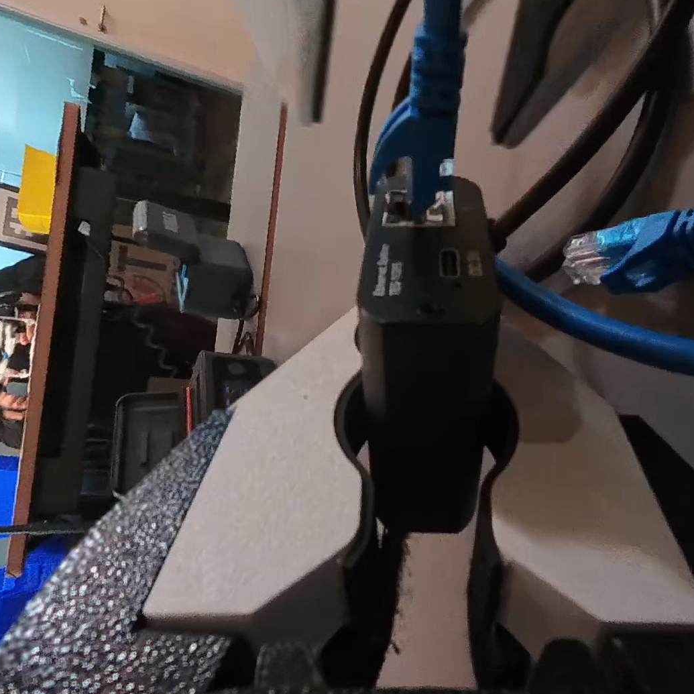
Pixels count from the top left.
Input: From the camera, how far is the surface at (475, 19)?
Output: Approximately 20.2 cm.
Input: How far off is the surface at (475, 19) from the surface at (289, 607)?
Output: Approximately 21.3 cm.
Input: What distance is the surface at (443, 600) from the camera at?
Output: Approximately 17.6 cm.
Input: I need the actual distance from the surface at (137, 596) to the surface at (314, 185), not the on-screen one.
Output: Approximately 31.1 cm.
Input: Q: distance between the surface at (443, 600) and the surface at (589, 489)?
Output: Approximately 11.9 cm.
